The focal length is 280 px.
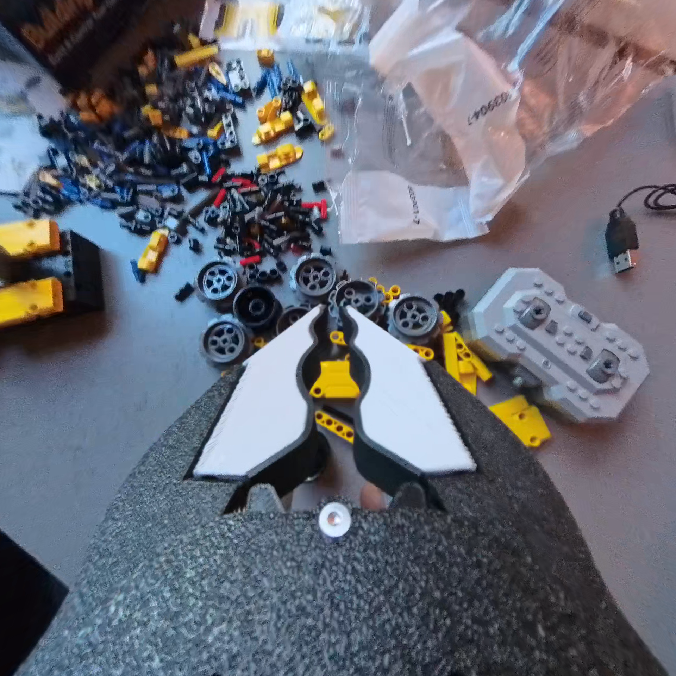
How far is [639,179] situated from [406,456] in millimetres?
315

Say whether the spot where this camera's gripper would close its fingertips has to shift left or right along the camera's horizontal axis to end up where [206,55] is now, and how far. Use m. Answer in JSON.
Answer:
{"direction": "left", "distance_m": 0.116}

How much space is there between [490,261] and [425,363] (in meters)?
0.17

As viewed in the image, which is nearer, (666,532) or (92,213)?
(666,532)

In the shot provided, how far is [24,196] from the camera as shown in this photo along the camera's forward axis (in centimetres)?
23.2

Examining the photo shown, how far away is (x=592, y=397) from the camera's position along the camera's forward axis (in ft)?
0.55

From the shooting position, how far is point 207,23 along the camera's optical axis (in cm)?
26.4

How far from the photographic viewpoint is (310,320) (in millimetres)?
121

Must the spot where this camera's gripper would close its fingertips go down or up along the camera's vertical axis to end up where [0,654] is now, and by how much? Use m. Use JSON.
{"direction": "down", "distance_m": 0.269}

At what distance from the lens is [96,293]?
0.705ft

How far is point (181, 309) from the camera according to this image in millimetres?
218

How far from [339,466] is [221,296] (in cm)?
14.6

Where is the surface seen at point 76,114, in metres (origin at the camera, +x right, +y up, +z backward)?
(-0.227, 0.193, -0.245)

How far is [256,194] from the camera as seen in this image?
0.23m

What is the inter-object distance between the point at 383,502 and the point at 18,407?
0.890 ft

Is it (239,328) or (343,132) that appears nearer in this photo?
(239,328)

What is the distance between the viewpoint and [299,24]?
26.1cm

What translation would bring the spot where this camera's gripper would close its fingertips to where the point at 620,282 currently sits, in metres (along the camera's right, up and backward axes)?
(0.212, 0.027, -0.060)

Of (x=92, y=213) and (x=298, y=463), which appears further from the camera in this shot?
(x=92, y=213)

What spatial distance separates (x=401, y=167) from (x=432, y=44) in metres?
0.07

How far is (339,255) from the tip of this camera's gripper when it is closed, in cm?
8.6

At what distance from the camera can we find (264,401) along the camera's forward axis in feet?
0.27

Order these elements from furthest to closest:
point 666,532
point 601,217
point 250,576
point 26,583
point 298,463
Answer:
point 26,583 > point 601,217 > point 666,532 > point 298,463 > point 250,576

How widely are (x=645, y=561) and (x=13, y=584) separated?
0.48 meters

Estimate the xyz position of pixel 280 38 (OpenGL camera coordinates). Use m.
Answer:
(-0.053, 0.274, -0.260)

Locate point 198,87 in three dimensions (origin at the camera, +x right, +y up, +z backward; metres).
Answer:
(-0.119, 0.214, -0.242)

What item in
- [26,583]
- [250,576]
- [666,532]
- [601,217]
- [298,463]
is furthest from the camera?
[26,583]
